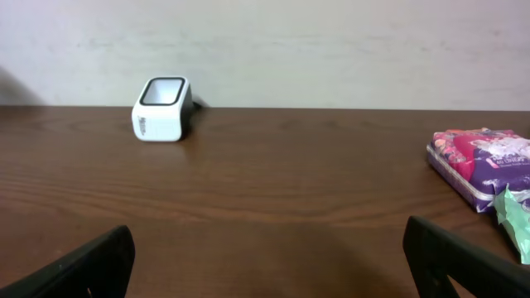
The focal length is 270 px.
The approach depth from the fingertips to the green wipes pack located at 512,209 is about 15.6 cm.
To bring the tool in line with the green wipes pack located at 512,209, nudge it right.
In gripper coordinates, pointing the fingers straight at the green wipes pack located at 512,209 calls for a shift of 25.9 cm right and 10.3 cm down.
